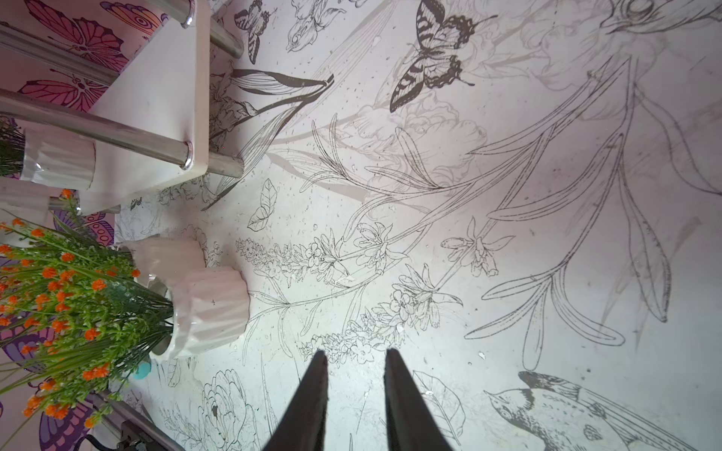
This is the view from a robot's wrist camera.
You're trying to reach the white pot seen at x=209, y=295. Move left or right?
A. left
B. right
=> A
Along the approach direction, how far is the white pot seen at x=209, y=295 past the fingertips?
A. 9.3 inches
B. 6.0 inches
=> B
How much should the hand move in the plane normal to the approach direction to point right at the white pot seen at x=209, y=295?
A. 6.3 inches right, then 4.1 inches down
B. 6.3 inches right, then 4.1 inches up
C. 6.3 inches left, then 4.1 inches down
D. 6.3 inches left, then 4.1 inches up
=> C
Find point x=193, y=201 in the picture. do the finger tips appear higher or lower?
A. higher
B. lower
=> B
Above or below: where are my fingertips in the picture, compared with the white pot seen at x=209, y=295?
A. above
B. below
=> B
